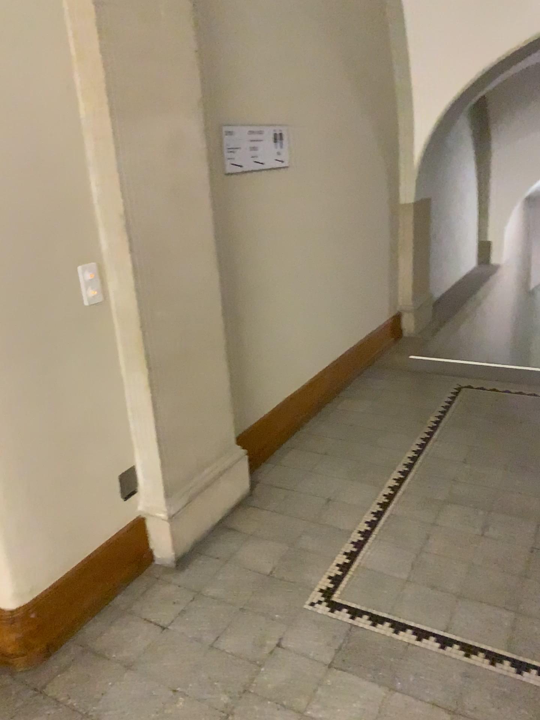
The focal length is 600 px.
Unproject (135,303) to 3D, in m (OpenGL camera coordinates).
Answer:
(-0.49, 0.18, -2.20)

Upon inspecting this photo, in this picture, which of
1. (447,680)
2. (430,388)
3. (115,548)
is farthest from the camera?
(430,388)

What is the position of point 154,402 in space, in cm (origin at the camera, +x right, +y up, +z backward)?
(-45, -20, -233)

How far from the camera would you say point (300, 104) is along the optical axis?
3387mm

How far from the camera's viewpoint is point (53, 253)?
6.49 ft

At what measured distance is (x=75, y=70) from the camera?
1.96 m

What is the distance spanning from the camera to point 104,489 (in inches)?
90.7

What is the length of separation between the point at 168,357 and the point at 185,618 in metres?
0.98

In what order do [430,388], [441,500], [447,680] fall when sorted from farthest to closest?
[430,388] → [441,500] → [447,680]

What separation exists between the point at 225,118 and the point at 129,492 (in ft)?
5.68

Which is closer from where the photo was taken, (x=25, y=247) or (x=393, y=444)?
(x=25, y=247)

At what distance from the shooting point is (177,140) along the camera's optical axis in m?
2.28

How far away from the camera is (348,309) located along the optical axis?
4301mm

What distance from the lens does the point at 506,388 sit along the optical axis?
13.1ft

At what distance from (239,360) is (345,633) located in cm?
146

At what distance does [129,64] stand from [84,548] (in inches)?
68.5

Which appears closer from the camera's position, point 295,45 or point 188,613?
point 188,613

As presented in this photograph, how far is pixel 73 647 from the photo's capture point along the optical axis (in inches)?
82.4

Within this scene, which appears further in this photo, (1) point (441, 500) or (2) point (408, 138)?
(2) point (408, 138)

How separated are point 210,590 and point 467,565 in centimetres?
101

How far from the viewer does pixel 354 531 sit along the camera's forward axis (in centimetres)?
261

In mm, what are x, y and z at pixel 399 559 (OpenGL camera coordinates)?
(528, -839, -2410)

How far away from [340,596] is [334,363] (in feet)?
6.84
